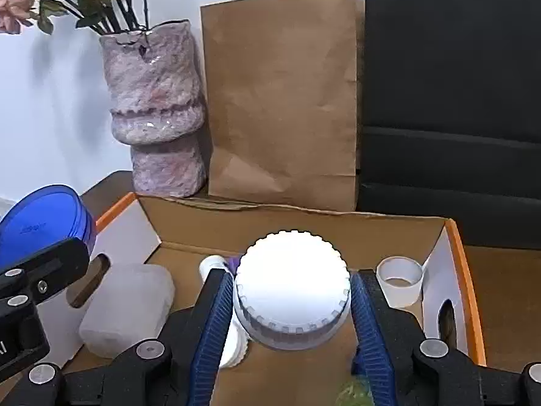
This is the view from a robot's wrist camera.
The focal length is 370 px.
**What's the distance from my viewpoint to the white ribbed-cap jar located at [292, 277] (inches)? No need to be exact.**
5

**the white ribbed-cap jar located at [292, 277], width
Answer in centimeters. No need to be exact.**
4

